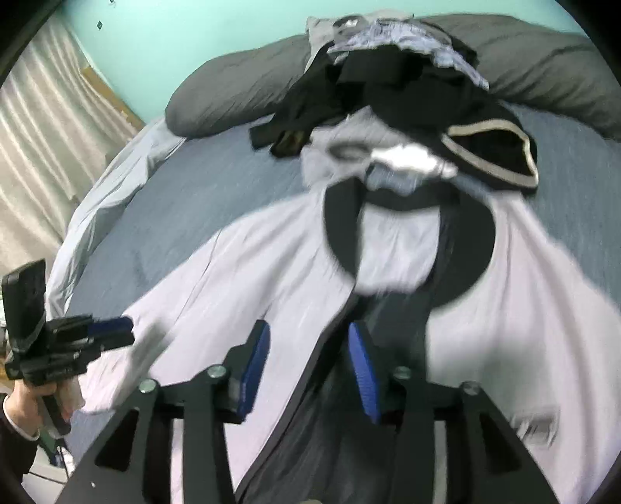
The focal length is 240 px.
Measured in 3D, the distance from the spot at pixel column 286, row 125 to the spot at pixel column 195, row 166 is 31.1 cm.
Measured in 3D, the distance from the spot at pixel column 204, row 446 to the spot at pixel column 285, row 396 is 14.3 cm.
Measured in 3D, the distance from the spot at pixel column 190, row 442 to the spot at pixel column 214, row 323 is 18.8 cm.
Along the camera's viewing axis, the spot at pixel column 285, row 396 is 17.4 cm out.
